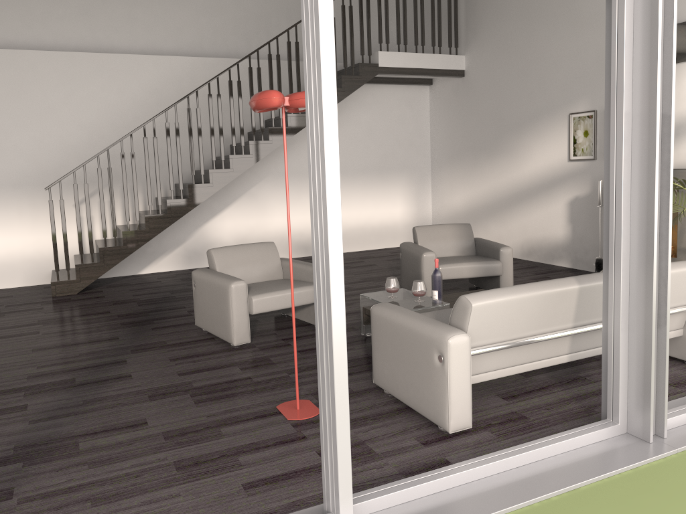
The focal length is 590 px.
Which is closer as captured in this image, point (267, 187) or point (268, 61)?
point (268, 61)

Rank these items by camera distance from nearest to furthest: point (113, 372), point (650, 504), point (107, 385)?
point (650, 504), point (107, 385), point (113, 372)

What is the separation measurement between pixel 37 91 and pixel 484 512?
7466 mm

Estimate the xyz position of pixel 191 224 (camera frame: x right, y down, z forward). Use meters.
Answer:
(-2.18, -0.14, 8.54)

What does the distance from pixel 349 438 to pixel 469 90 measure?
770 centimetres

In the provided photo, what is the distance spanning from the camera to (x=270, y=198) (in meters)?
9.00

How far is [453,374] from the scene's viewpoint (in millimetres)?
2944

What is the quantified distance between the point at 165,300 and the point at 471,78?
5539 millimetres

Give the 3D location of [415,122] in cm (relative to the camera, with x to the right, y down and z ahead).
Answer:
(122, -187, 996)

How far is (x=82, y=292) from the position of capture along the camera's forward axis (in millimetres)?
7173

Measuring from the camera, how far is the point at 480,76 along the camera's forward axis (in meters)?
8.78

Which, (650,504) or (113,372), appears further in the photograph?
(113,372)

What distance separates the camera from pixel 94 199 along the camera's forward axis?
797 cm

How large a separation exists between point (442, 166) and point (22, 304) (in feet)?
21.1

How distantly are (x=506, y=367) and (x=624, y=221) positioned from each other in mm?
1014

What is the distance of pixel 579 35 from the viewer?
23.2 feet

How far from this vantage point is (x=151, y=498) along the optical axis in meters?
2.55

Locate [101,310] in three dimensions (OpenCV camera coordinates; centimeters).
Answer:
(-251, 79, 617)

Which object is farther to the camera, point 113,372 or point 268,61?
point 268,61

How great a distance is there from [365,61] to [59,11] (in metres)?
4.43

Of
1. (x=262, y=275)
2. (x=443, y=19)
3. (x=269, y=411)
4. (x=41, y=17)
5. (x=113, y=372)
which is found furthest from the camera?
(x=443, y=19)

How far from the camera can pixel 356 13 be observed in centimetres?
1042

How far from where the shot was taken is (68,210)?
784 cm
